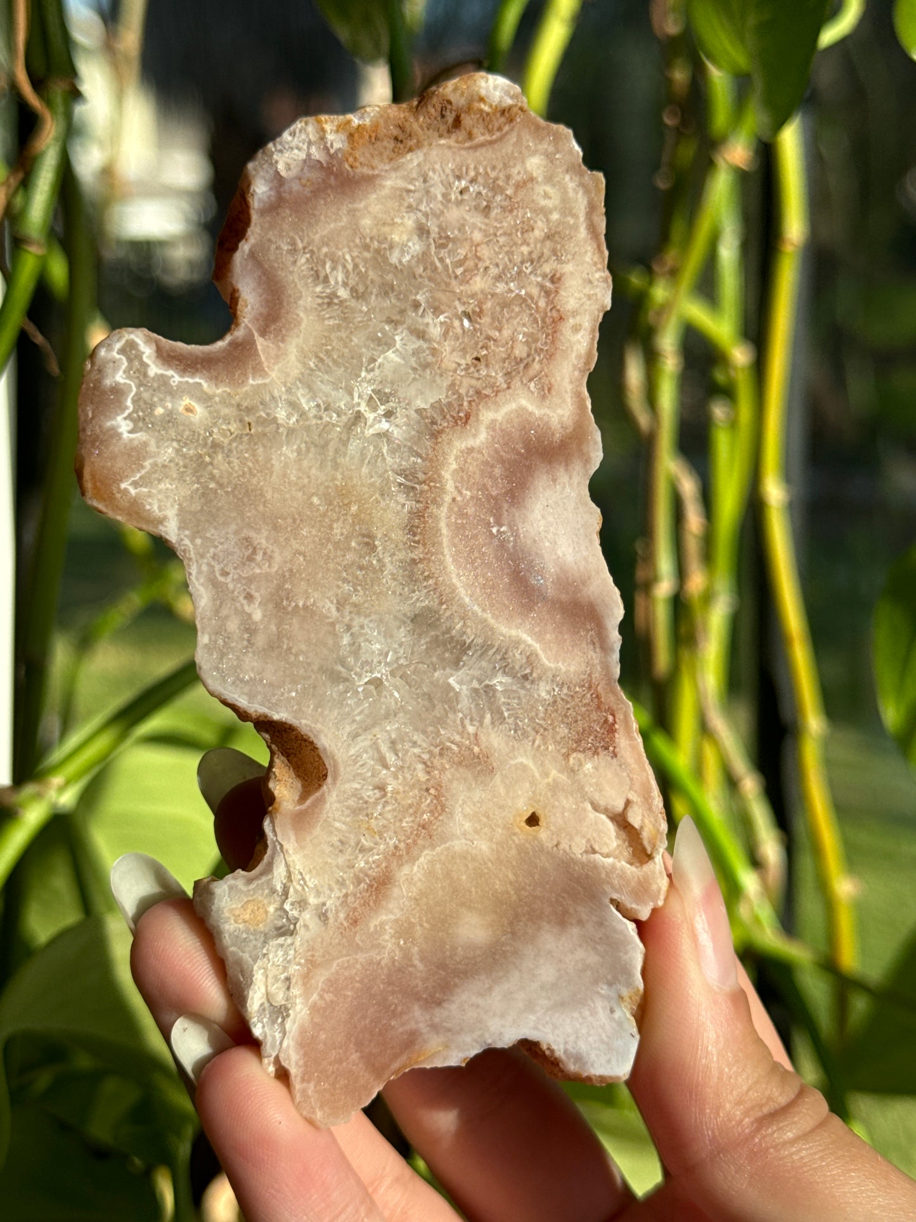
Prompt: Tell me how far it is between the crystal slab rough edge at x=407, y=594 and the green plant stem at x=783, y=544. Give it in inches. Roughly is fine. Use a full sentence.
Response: Going straight from the crystal slab rough edge at x=407, y=594 to the green plant stem at x=783, y=544 covers 4 in.

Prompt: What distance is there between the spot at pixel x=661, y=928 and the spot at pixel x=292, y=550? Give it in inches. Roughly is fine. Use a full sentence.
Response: The vector from the spot at pixel x=661, y=928 to the spot at pixel x=292, y=550 has a length of 3 in.

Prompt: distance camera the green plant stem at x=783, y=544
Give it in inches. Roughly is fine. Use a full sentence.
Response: The picture puts the green plant stem at x=783, y=544 at a depth of 13 in.

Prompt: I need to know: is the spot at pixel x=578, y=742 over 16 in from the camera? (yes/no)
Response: no

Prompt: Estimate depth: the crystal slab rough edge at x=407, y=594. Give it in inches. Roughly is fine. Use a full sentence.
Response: Looking through the camera, the crystal slab rough edge at x=407, y=594 is about 9 in away.

